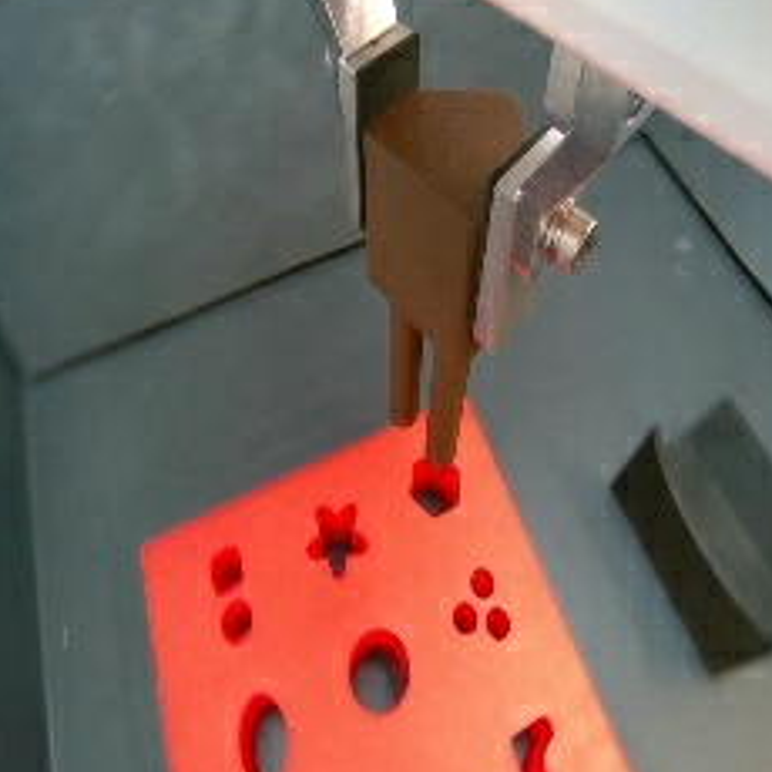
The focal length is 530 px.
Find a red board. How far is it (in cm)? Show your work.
Location: (250, 612)
Edges: (170, 749), (547, 590)
Apparent span = √((547 − 170)² + (749 − 590)²) = 409 px
Actual span ≈ 22.9 cm
Depth = focal length × actual span ÷ apparent span = 530 × 22.9 ÷ 409 = 29.7 cm
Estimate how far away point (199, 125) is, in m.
0.431
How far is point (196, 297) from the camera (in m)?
0.457
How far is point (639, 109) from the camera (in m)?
0.093
